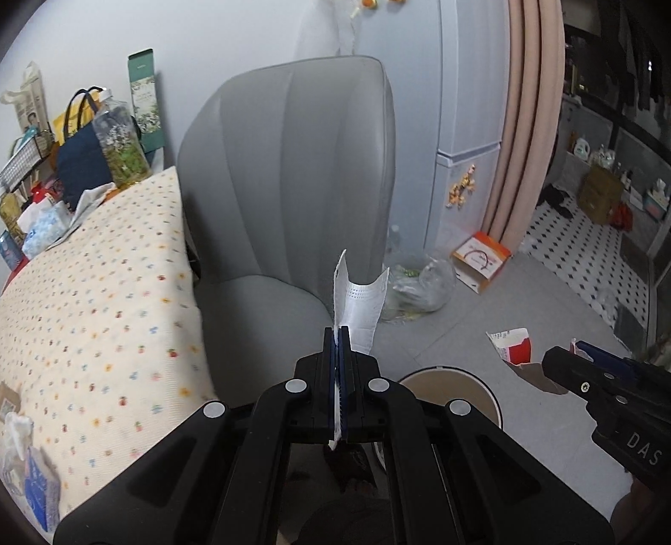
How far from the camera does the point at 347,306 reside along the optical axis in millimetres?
127

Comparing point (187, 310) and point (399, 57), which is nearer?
point (187, 310)

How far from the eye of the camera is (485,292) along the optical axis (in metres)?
1.044

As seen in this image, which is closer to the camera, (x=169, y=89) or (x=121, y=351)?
(x=121, y=351)

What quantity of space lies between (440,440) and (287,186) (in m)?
0.455

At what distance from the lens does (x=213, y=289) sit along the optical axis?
1.923 feet

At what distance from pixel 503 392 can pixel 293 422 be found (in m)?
0.987

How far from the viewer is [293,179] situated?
43.4 cm

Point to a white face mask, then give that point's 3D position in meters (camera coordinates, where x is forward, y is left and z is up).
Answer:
(359, 307), at (0.130, -0.012, -0.017)

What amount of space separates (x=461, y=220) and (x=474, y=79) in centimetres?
57.6

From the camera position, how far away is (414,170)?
33.56 inches

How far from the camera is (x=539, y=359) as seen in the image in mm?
775

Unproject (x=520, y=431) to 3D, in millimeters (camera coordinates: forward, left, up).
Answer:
(614, -649, -560)

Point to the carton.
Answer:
(512, 343)

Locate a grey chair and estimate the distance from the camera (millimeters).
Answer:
(291,188), 445 millimeters

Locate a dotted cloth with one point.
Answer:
[100,294]

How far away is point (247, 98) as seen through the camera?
0.409 metres

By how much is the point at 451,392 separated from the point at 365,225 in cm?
39.8

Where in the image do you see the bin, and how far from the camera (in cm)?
(451,379), 44.3 cm

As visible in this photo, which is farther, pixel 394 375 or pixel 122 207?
pixel 394 375

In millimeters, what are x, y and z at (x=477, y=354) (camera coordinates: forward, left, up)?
(851, -537, -312)

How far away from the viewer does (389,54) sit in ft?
2.034
